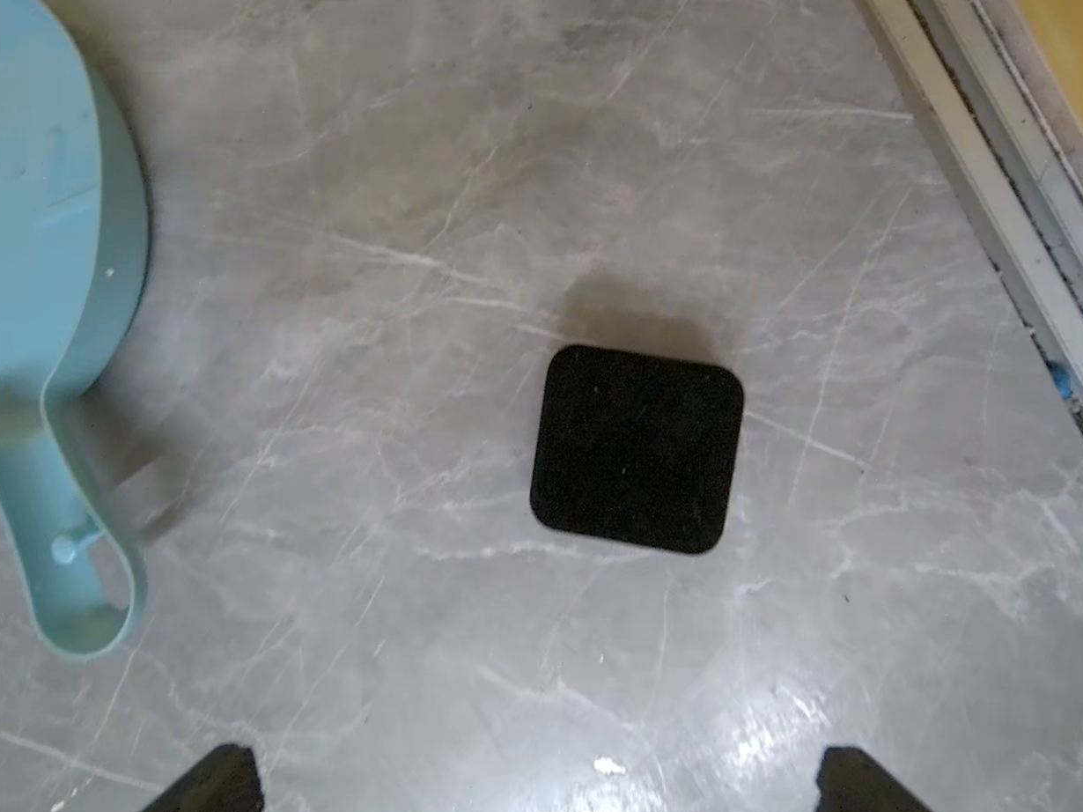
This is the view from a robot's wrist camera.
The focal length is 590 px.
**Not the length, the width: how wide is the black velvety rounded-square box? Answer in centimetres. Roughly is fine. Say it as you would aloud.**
Six centimetres

